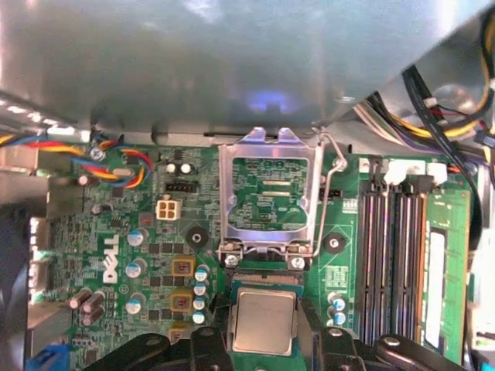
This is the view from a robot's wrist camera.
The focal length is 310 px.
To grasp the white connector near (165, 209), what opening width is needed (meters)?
0.012 m.
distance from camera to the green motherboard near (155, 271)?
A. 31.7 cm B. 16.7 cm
B. 16.7 cm
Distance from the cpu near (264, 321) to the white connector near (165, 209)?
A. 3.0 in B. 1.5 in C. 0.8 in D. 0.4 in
A. 3.0 in
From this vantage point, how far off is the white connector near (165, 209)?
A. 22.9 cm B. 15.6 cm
B. 15.6 cm
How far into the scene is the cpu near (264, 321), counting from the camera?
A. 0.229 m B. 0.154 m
B. 0.154 m
